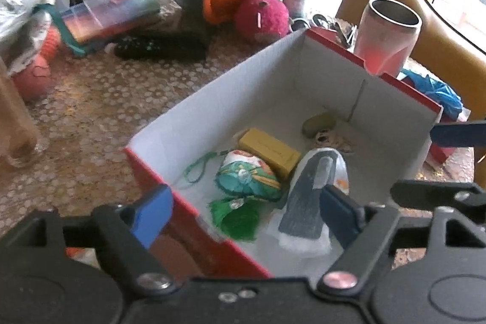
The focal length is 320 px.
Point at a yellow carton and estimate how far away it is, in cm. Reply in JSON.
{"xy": [269, 150], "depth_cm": 36.1}
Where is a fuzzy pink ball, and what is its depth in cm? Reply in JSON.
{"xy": [261, 19], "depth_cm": 51.2}
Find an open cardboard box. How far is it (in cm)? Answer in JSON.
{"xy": [213, 102], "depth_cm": 33.7}
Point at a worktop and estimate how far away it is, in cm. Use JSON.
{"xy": [93, 124], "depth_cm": 41.2}
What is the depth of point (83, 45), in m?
0.499
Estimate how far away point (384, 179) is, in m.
0.379
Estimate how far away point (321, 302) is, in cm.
5.3
